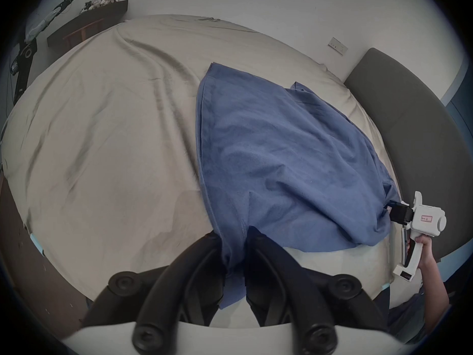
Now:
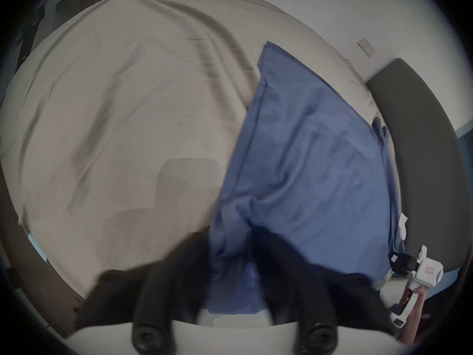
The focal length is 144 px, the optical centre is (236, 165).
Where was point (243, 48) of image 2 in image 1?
[193, 77]
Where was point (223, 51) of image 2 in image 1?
[174, 84]
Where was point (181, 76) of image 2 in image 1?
[139, 111]
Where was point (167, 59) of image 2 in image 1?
[130, 99]
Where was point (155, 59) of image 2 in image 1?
[121, 100]
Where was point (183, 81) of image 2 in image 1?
[140, 115]
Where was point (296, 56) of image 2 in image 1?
[251, 71]
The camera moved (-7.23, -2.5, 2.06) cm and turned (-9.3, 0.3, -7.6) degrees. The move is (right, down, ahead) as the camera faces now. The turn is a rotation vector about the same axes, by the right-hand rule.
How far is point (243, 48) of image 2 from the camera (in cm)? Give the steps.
In image 1: (193, 77)
Lens distortion: too large to triangulate
Estimated depth ≈ 19.0 cm
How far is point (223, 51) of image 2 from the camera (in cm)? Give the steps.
In image 1: (174, 84)
Lens distortion: too large to triangulate
Estimated depth ≈ 17.4 cm
